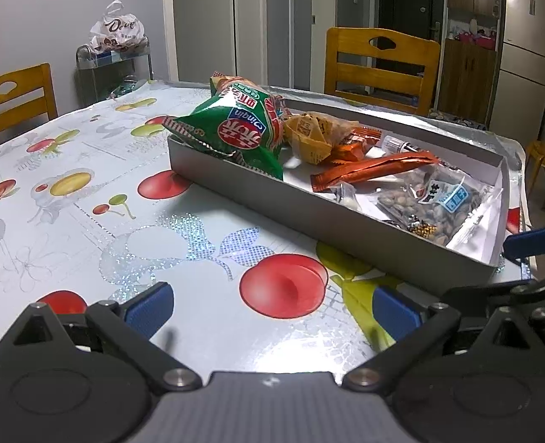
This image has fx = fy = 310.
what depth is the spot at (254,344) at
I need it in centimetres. 15.7 centimetres
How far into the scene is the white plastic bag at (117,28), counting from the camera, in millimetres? 1053 millimetres
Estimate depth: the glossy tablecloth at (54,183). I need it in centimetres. 31.0 centimetres
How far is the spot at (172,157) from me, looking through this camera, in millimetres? 299 millimetres
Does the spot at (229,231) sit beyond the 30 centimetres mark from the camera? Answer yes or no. no
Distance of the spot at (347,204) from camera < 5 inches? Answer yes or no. no
